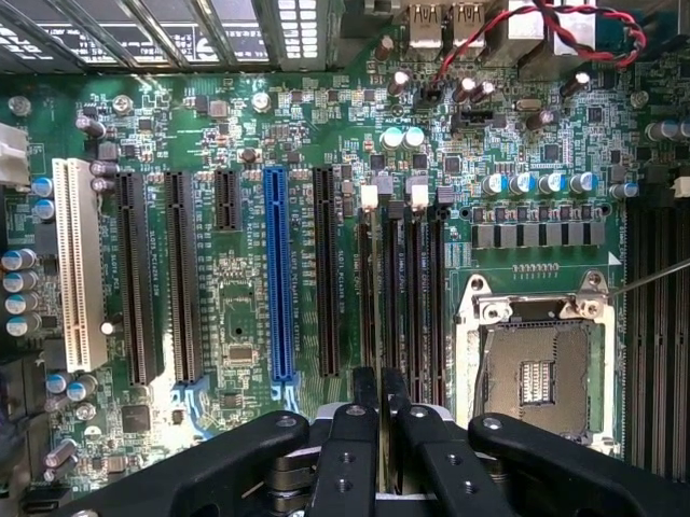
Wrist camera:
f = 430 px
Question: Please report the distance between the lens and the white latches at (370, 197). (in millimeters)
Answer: 171 millimeters.

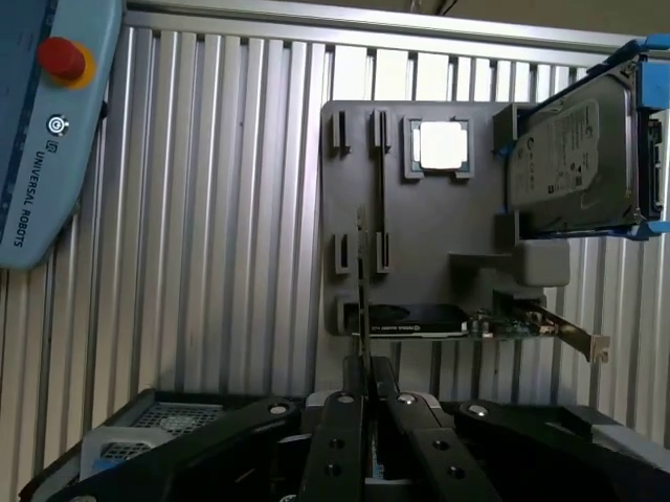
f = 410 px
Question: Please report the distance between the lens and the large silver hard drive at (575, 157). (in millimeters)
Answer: 289 millimeters.

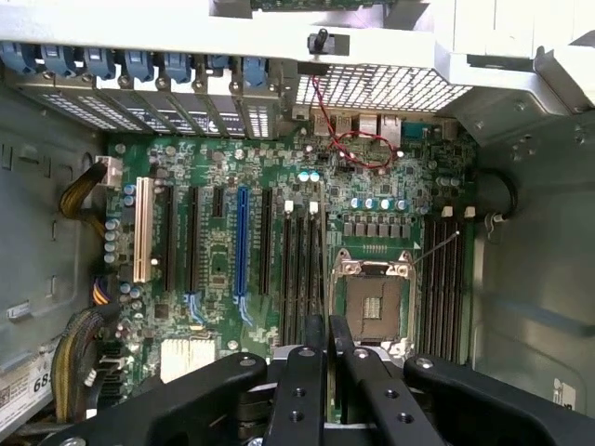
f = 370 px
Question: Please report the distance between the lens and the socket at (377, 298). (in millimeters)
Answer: 325 millimeters.

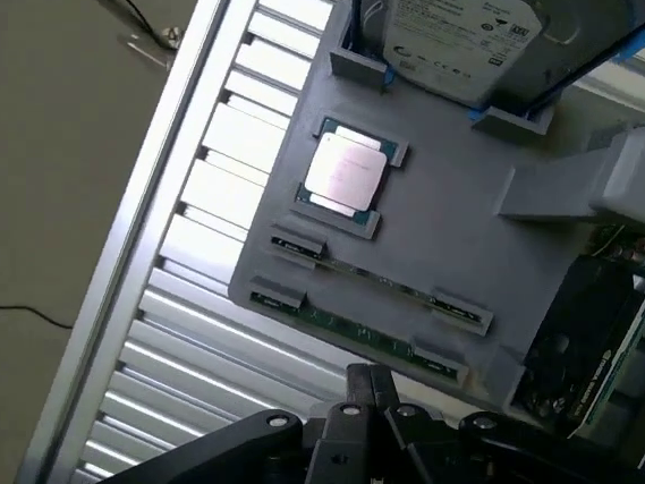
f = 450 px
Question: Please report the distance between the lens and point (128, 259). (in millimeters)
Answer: 309 millimeters.

